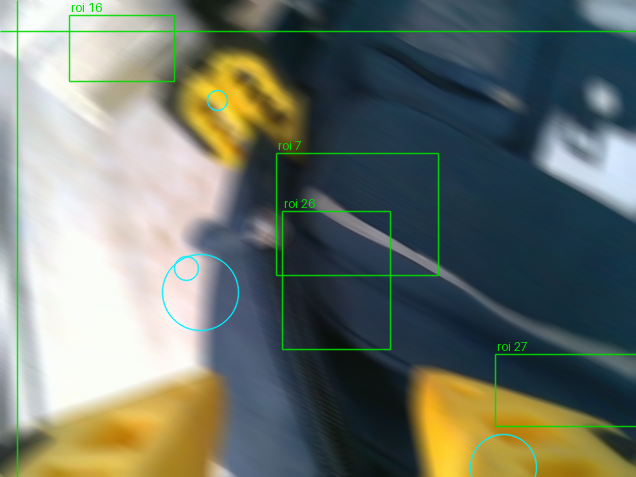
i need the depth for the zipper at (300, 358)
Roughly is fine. 13 centimetres.
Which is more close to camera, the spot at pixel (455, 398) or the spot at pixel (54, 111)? The spot at pixel (455, 398) is nearer the lens.
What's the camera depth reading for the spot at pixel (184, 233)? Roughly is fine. The camera is 27 centimetres from the spot at pixel (184, 233).
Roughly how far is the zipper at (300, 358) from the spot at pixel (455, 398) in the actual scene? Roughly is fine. Straight line: 6 centimetres.
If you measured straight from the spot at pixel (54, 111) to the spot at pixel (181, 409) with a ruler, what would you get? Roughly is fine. Estimated: 31 centimetres.
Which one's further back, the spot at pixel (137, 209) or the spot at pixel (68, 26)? The spot at pixel (137, 209) is deeper.
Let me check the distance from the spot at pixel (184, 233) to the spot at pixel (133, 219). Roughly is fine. They're about 4 centimetres apart.
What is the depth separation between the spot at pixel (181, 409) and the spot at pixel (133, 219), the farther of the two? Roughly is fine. 20 centimetres more distance.
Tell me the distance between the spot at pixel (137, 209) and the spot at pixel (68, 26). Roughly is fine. That's roughly 19 centimetres.
